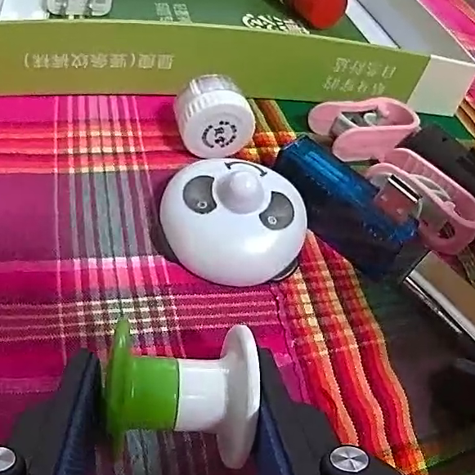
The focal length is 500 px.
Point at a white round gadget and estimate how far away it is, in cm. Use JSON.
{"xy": [233, 218], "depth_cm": 14.5}
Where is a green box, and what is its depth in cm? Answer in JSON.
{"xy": [192, 11], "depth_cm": 25.8}
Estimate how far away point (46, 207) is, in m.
0.161
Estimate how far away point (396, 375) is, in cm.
13.8
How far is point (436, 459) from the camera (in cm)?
12.1
